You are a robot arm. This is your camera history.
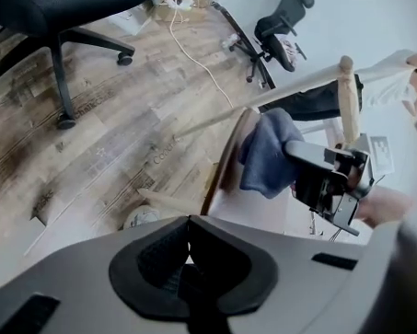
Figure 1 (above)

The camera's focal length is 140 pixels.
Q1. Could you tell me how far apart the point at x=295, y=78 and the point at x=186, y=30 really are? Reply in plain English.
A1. The distance separating the point at x=295, y=78 and the point at x=186, y=30 is roughly 161.1 cm.

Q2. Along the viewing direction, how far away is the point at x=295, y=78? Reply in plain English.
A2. The point at x=295, y=78 has a depth from the camera of 158.7 cm.

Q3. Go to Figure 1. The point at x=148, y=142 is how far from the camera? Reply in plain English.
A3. The distance between the camera and the point at x=148, y=142 comes out to 56.6 cm.

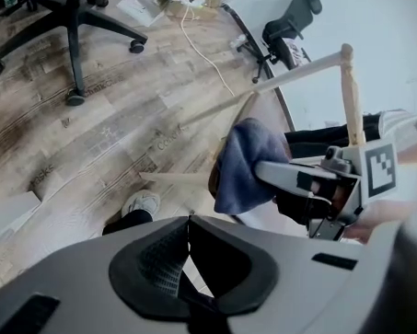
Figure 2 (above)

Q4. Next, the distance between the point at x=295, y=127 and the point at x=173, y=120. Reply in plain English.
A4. Measured point to point, the point at x=295, y=127 and the point at x=173, y=120 are 222.1 cm apart.

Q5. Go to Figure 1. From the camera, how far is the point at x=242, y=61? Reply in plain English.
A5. Judging by eye, the point at x=242, y=61 is 133.8 cm from the camera.

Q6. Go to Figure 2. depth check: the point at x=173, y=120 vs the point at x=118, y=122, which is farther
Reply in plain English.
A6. Measured from the camera, the farther of the point at x=173, y=120 and the point at x=118, y=122 is the point at x=173, y=120.

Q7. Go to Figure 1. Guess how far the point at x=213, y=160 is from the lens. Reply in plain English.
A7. From where the picture was taken, the point at x=213, y=160 is about 84.5 cm away.

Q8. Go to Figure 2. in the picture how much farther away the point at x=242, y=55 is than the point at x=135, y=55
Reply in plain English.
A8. Along the optical axis, the point at x=242, y=55 is offset behind the point at x=135, y=55 by 78.0 cm.

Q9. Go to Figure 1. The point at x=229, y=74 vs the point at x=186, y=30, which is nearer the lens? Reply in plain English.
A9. In the depth comparison of the point at x=229, y=74 and the point at x=186, y=30, the closer one is the point at x=186, y=30.

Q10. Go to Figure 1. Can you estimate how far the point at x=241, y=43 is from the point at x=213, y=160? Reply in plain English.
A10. In the real scene, the point at x=213, y=160 and the point at x=241, y=43 are separated by 161.2 cm, point to point.

